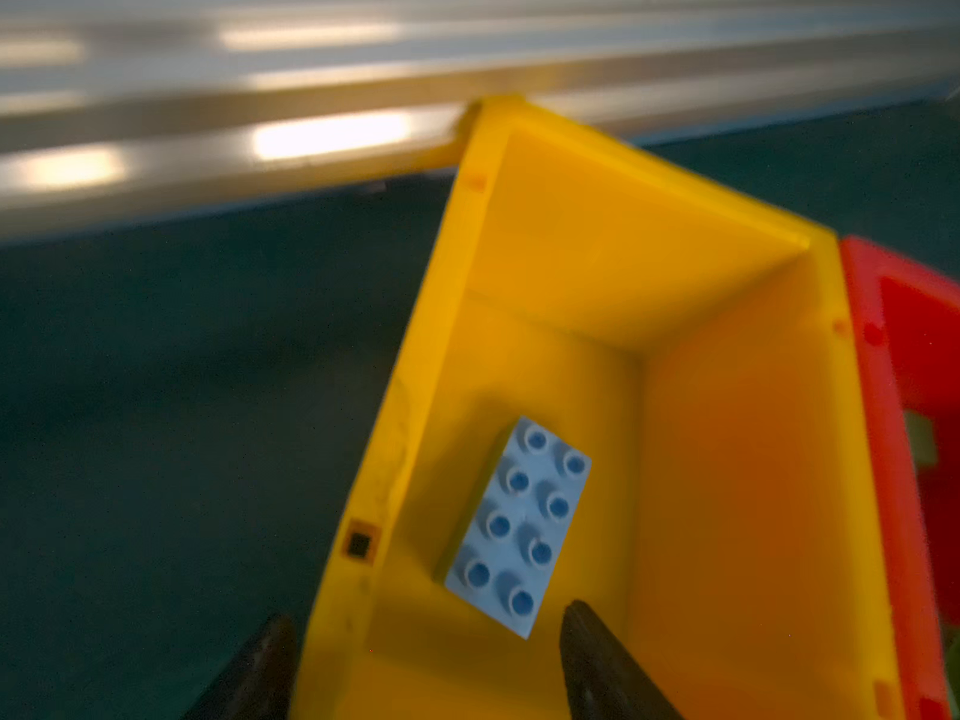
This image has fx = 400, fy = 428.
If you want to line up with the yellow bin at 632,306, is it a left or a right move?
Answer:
right
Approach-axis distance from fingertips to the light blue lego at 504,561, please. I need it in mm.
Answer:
38
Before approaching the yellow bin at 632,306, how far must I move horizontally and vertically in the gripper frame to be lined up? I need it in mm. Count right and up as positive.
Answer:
(90, 43)
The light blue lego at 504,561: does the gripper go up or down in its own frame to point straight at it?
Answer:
down
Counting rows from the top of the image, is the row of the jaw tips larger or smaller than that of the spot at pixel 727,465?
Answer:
larger
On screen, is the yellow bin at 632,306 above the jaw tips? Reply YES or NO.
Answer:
YES
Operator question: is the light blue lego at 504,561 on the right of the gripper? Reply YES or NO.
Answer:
YES
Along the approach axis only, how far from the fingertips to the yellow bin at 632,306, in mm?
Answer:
104
